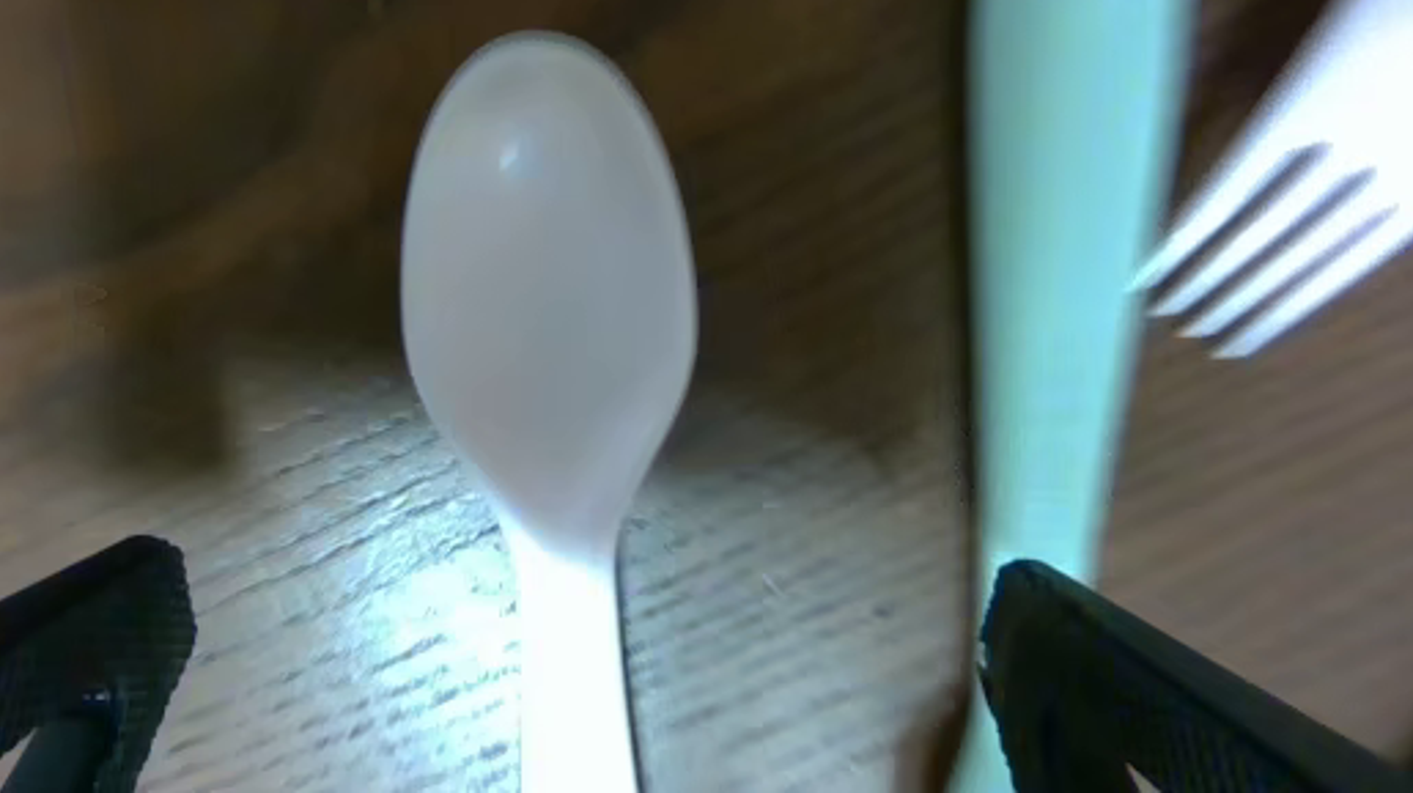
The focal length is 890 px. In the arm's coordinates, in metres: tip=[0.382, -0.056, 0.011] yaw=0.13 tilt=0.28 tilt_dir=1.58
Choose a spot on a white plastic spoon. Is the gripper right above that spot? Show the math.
White plastic spoon: pixel (547, 286)
Where the gripper would land: (573, 548)
Offset right in the picture ≈ -0.004 m
Offset up in the picture ≈ 0.034 m
Picture right, in the arm's axes = (cos(yaw), sin(yaw)) = (cos(0.13), sin(0.13)) = (0.992, 0.130)
Picture up, in the arm's axes = (-sin(yaw), cos(yaw)) = (-0.130, 0.992)
Move = offset right × picture right + offset up × picture up = -0.004 × (0.992, 0.130) + 0.034 × (-0.130, 0.992) = (-0.008, 0.033) m
Goal = tip + move = (0.382, -0.056) + (-0.008, 0.033) = (0.374, -0.023) m
Distance to move = √((-0.008)² + 0.033²) = 0.034 m
Lined up (within 0.02 m)? 0.034 ≥ 0.02, so no
